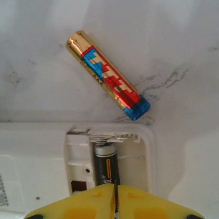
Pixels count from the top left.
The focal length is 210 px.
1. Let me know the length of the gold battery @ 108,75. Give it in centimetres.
4.2 cm
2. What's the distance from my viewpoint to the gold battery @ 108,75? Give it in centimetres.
8.1 cm
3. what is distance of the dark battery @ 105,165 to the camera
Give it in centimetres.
8.7 cm
